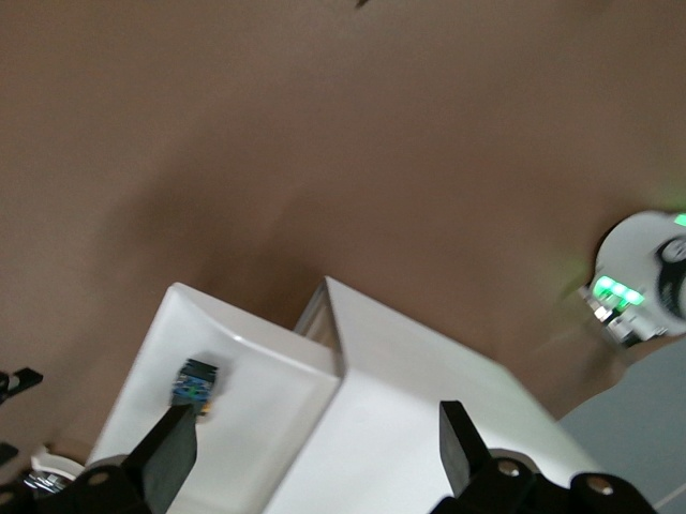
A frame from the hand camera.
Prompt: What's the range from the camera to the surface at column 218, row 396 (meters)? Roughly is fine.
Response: 0.42m.

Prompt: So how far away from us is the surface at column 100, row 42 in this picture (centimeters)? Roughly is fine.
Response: 51cm.

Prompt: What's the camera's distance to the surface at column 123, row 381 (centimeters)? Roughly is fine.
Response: 65cm.

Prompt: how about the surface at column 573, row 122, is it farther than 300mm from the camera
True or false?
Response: True.

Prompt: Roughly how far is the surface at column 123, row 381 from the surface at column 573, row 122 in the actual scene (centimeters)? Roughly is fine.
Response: 80cm.

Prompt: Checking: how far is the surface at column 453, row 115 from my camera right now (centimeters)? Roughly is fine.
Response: 59cm.

